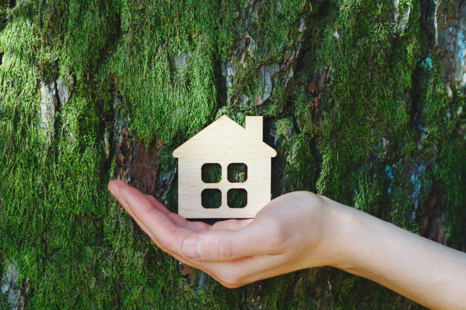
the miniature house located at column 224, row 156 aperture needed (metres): 0.070
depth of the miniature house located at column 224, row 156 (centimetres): 35.2
